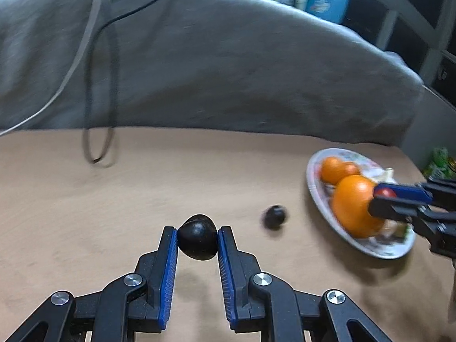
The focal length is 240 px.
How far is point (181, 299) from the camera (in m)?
0.167
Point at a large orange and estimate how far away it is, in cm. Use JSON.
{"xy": [351, 196], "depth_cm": 21.3}
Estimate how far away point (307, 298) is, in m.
0.070
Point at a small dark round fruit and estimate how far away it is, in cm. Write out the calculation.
Pixel: (196, 237)
Opposite edges: (197, 214), (197, 259)
Size in pixels = 259 - 214 = 45 px
Physical size ≈ 2.3 cm
Depth = focal length × physical size / size in pixels = 240 × 2.3 / 45 = 12.3 cm
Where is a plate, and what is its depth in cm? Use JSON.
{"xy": [382, 248], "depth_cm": 20.5}
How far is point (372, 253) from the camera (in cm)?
18.7
